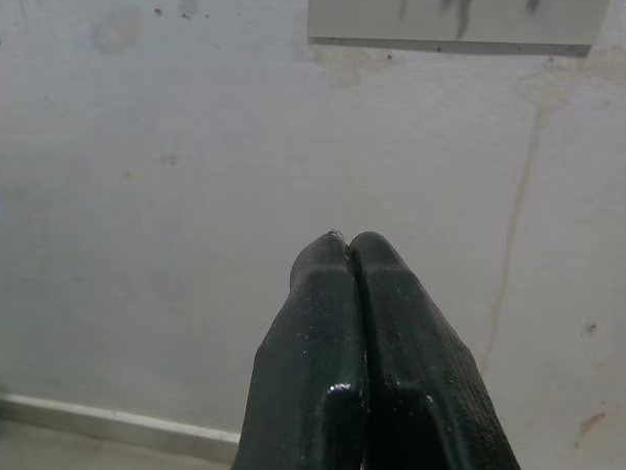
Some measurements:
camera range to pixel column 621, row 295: 585 mm.
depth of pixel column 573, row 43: 455 mm.
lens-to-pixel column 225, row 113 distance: 564 mm.
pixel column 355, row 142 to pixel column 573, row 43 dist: 263 mm.
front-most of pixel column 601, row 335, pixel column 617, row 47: Pixel column 617, row 47.
